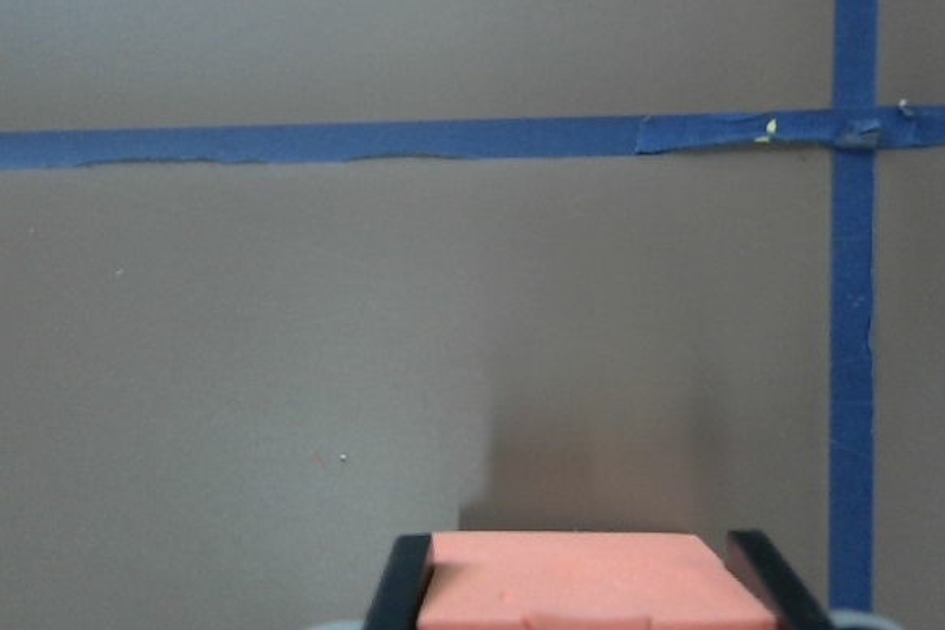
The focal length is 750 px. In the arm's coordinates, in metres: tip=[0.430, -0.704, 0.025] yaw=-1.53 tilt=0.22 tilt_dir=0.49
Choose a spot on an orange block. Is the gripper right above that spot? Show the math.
Orange block: pixel (525, 609)
Where the gripper would land: (579, 571)
Offset right in the picture ≈ -0.008 m
Offset up in the picture ≈ 0.004 m
Picture right, in the arm's axes = (cos(yaw), sin(yaw)) = (cos(-1.53), sin(-1.53)) = (0.041, -0.999)
Picture up, in the arm's axes = (-sin(yaw), cos(yaw)) = (0.999, 0.041)
Move = offset right × picture right + offset up × picture up = -0.008 × (0.041, -0.999) + 0.004 × (0.999, 0.041) = (0.004, 0.008) m
New position = tip + move = (0.430, -0.704) + (0.004, 0.008) = (0.434, -0.696) m
Length of the move = √(0.004² + 0.008²) = 0.009 m
Lined up (within 0.02 m)? 0.009 < 0.02, so yes
